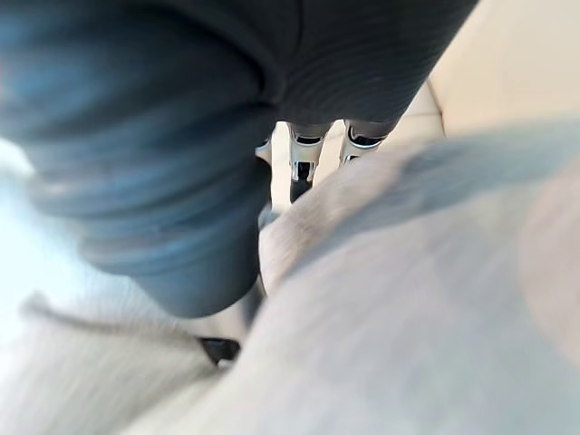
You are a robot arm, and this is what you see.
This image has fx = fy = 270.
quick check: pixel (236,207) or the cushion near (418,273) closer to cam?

It looks like pixel (236,207) is nearer.

